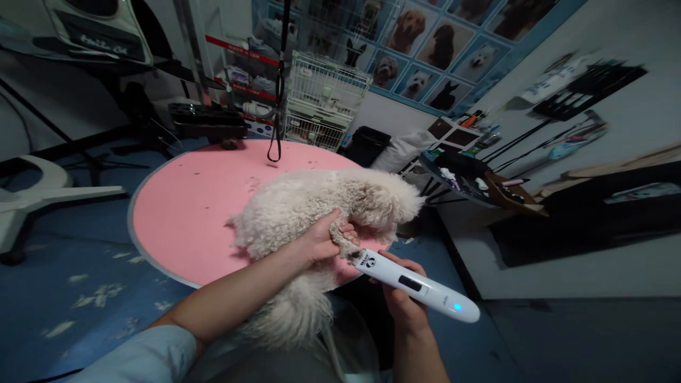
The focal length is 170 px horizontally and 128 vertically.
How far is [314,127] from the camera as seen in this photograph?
5.855 feet

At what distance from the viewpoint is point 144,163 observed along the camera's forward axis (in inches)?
56.17

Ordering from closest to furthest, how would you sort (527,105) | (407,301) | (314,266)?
(407,301) → (314,266) → (527,105)

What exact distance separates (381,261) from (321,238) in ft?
0.34

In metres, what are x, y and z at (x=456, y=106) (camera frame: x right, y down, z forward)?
(1.180, -1.149, 1.759)

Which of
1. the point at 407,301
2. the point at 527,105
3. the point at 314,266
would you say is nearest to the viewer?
the point at 407,301

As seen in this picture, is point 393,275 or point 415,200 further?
point 415,200

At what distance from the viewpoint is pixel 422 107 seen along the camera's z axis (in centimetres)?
183.6

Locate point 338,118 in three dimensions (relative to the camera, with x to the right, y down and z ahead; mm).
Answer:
(-18, -936, 1636)

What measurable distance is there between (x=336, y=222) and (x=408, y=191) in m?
0.21

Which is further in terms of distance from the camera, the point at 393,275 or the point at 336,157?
the point at 336,157

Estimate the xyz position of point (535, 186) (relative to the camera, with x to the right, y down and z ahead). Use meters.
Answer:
(1.299, -0.044, 1.150)

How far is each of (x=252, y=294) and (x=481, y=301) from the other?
196.2 centimetres

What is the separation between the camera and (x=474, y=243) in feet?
4.61

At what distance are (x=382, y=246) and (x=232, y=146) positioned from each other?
0.67 m

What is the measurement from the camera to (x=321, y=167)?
67.3cm

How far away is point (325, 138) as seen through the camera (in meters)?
2.06

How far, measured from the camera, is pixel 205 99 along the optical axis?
18.35 inches

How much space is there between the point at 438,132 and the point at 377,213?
1.94 metres

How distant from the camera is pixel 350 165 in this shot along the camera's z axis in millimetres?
753

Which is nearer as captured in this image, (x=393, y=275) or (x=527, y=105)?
(x=393, y=275)

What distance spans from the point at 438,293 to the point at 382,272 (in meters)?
0.07

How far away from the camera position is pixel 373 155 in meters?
2.02
